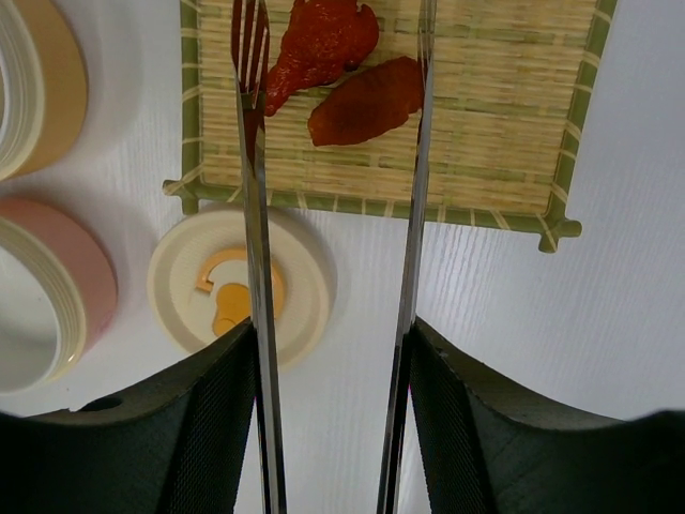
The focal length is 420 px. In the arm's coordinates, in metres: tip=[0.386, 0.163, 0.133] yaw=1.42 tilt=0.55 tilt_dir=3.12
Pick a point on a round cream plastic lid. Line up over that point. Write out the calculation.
Round cream plastic lid: at (191, 273)
Spot straight below the gripper: (348, 234)
Offset right in the image ≈ -0.097 m
Offset up in the image ≈ -0.025 m
Image right, in the arm's axes = (cos(yaw), sin(yaw)) = (cos(1.42), sin(1.42)) = (0.150, 0.989)
Image up, in the arm's axes = (-sin(yaw), cos(yaw)) = (-0.989, 0.150)
Move = offset right × image right + offset up × image up = -0.097 × (0.150, 0.989) + (-0.025) × (-0.989, 0.150) = (0.010, -0.100) m
Target = tip + move = (0.386, 0.163) + (0.010, -0.100) = (0.396, 0.063) m
Distance to move = √(0.010² + (-0.100)²) = 0.100 m
Lined up before the move (within 0.02 m)? 0.100 ≥ 0.02, so no
